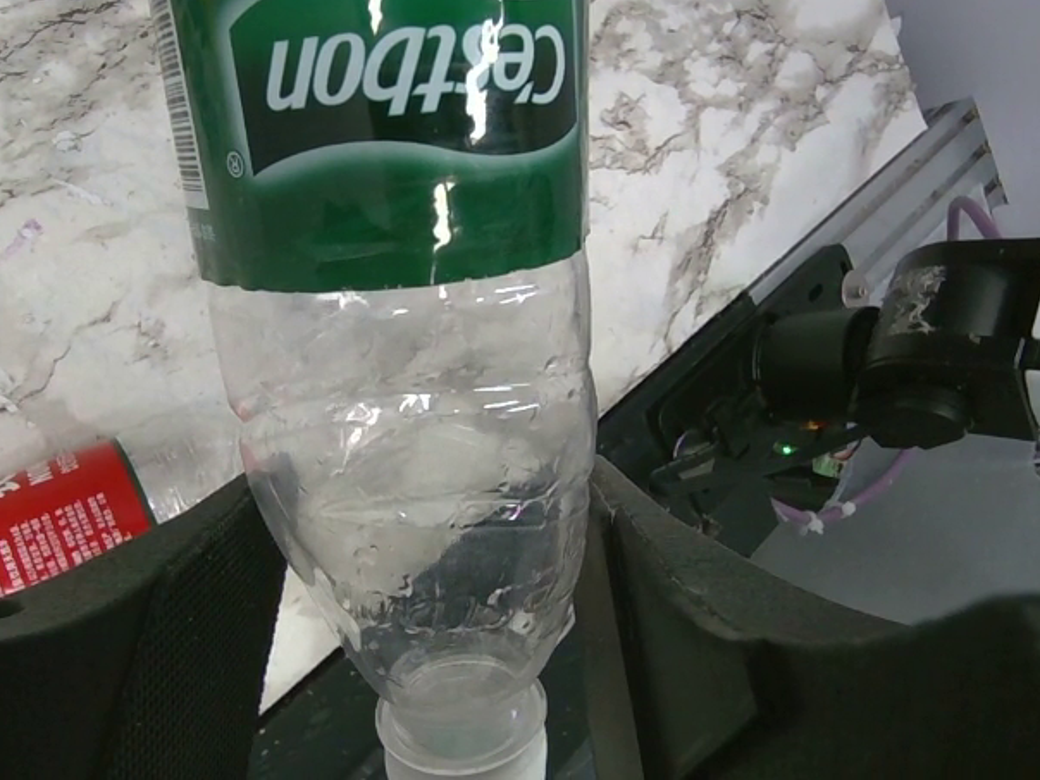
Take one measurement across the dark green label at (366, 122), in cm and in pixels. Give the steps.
True span ≈ 5.1 cm
Edges: (174, 122), (582, 122)
Apparent span = 582 - 174 = 408 px
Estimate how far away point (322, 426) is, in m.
0.098
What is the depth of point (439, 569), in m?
0.104
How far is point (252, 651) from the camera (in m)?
0.118
